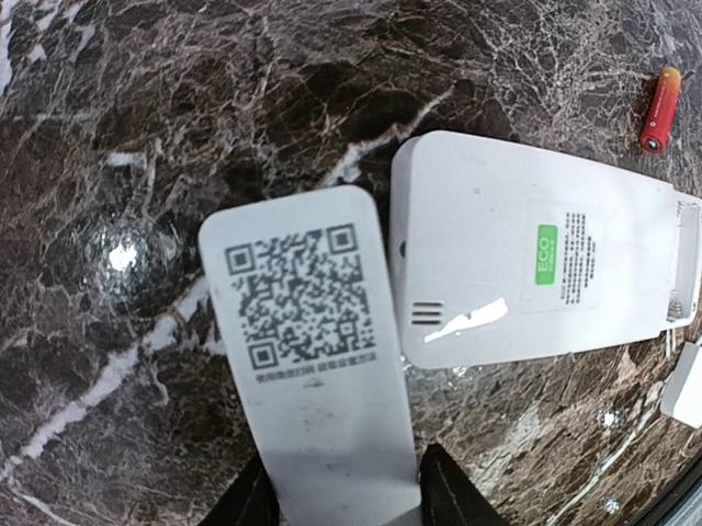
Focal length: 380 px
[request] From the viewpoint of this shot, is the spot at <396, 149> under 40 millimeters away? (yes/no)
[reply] No
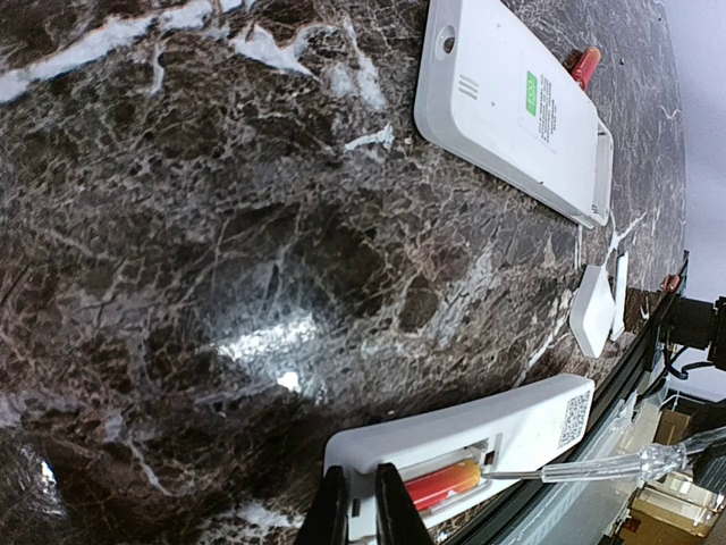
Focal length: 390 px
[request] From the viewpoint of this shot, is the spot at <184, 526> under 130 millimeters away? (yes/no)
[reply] Yes
